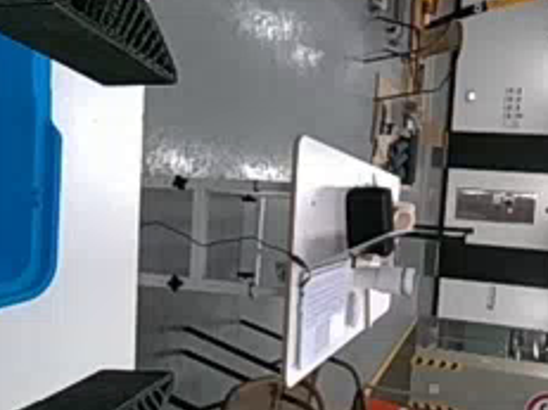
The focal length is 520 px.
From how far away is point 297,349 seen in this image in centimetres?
122.4

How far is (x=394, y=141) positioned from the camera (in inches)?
204.95

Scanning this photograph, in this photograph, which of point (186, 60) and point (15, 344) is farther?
point (186, 60)

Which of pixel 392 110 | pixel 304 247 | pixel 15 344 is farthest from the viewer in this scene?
pixel 392 110

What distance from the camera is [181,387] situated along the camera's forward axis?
6.786 feet

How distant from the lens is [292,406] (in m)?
2.057

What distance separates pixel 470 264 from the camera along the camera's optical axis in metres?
8.809

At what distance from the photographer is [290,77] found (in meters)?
2.867

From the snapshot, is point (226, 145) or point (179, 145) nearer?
point (179, 145)

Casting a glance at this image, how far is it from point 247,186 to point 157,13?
32.66 inches

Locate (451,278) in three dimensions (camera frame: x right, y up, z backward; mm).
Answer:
(3253, -1348, -8984)

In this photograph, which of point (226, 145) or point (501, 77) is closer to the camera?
point (226, 145)

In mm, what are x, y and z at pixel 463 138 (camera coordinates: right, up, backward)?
(3190, 1130, -8306)

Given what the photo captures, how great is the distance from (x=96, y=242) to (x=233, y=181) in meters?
0.849

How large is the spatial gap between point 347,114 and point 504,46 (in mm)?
5345

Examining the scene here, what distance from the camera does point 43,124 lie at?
1.284 ft

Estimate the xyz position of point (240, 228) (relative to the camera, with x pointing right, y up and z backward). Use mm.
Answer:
(-141, -110, -2401)

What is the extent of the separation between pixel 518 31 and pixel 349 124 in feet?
17.740

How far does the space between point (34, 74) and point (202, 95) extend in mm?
1770

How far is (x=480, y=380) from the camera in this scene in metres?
7.247

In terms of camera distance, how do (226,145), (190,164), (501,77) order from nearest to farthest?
(190,164) → (226,145) → (501,77)

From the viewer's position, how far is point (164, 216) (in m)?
1.907

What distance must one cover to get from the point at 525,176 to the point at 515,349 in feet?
10.751
